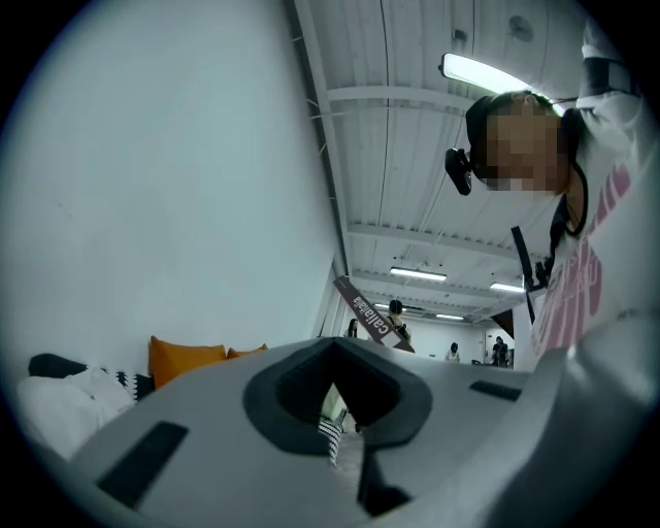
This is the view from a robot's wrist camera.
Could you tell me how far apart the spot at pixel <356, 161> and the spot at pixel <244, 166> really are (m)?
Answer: 1.37 m
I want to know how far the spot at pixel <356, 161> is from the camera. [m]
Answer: 1.57 m
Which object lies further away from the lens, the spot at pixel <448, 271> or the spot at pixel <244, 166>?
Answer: the spot at pixel <448, 271>
